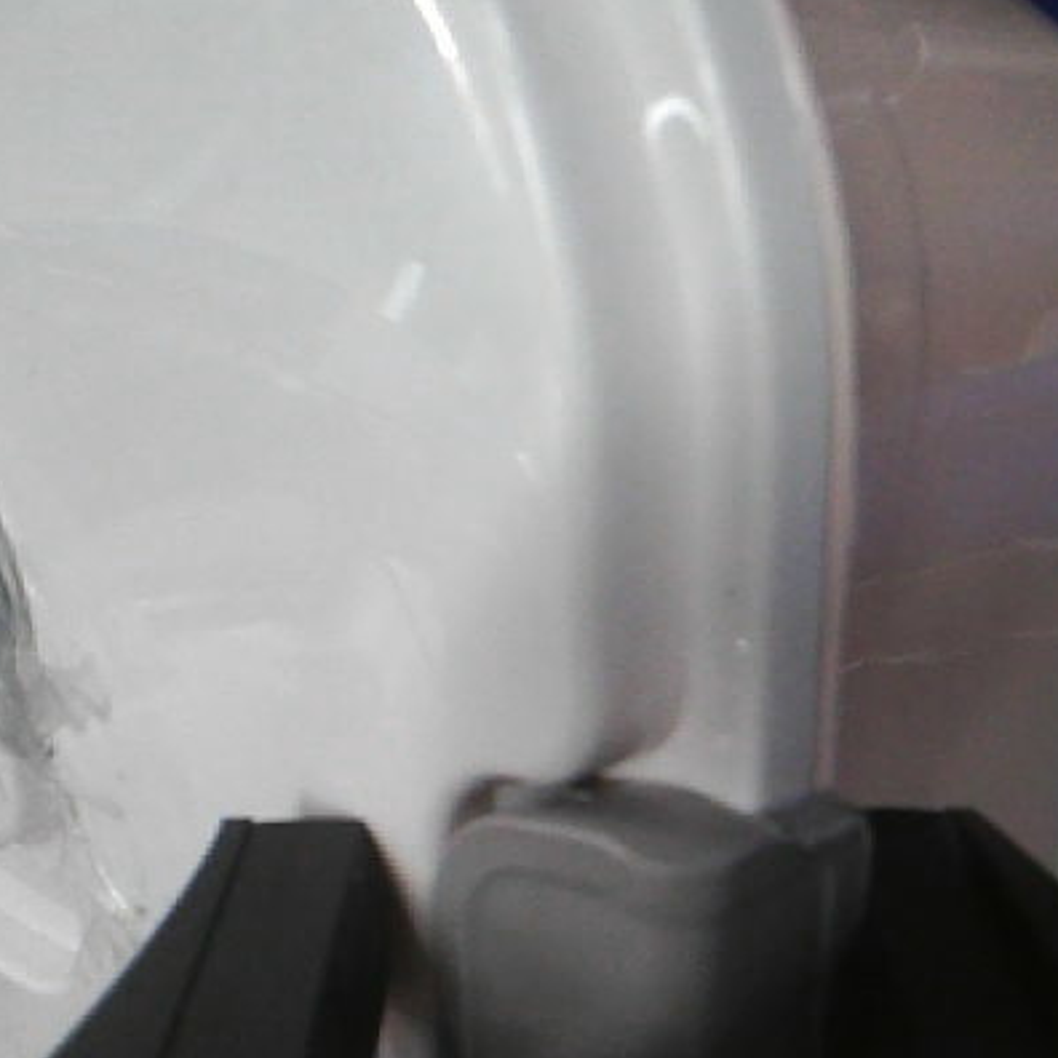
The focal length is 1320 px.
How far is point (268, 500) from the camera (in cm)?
11.1
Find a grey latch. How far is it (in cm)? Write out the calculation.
Position in the image: (639, 936)
Opposite edges: (447, 1005), (824, 1005)
Size in the image = 824 - 447 = 377 px
True size ≈ 2.8 cm
Distance from the camera = focal length · true size / size in the image = 1320 · 2.8 / 377 = 9.8 cm
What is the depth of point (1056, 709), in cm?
12.6
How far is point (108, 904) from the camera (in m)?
0.161
